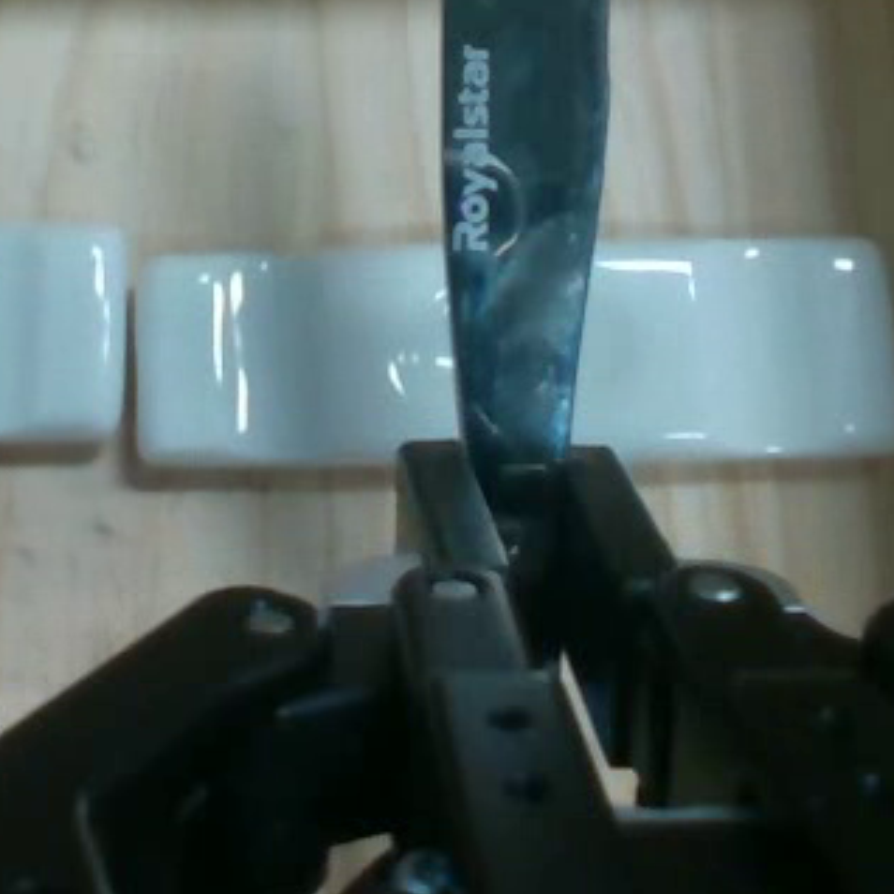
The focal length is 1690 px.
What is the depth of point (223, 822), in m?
0.126
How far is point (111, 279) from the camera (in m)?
0.262
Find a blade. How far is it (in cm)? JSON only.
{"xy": [524, 9], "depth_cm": 17.5}
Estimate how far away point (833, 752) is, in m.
0.107
